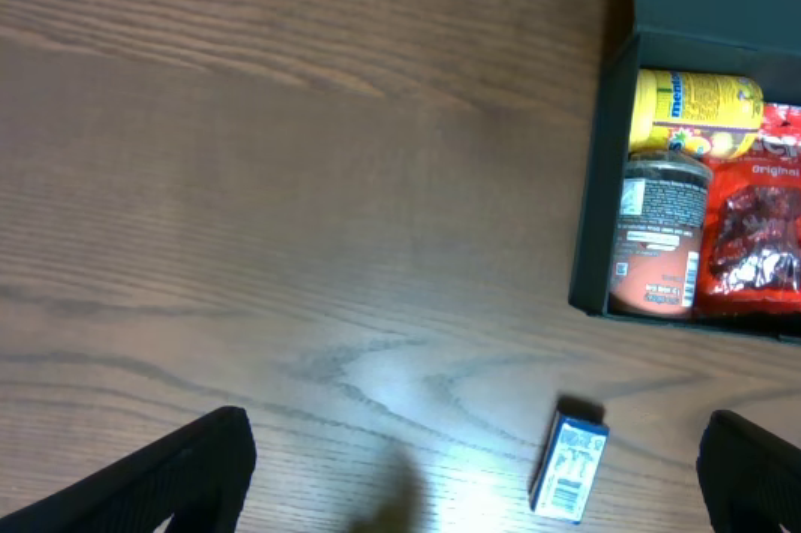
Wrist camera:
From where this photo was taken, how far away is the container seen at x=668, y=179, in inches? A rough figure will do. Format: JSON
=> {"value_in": 12}
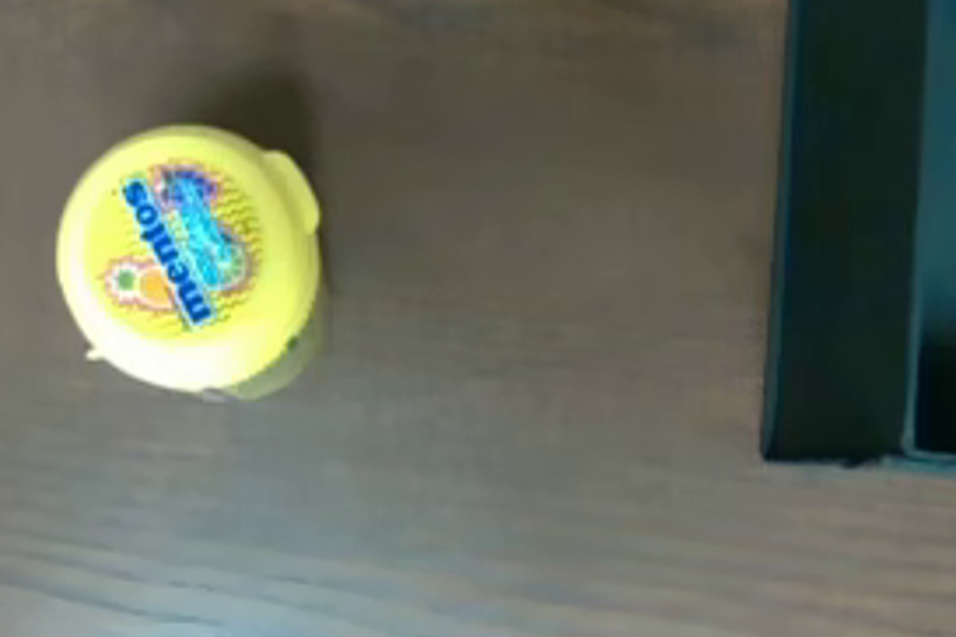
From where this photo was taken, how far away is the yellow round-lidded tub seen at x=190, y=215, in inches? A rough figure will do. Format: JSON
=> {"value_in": 9}
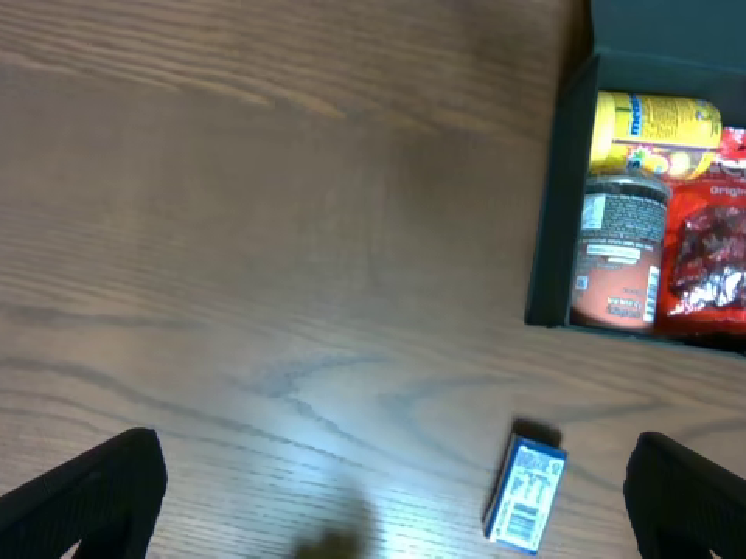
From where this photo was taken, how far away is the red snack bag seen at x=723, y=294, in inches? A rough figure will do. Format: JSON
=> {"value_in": 14}
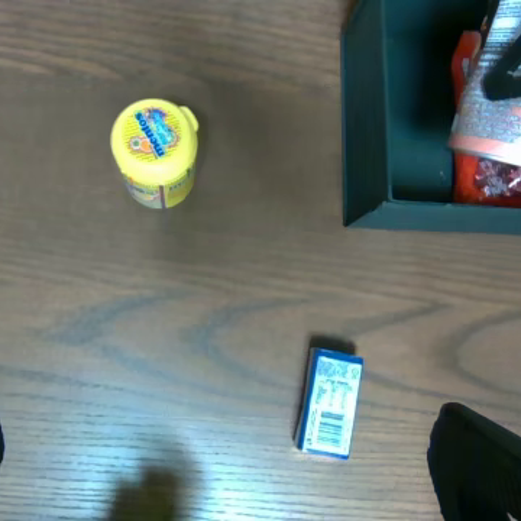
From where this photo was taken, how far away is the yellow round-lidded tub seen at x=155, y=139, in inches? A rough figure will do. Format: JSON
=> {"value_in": 12}
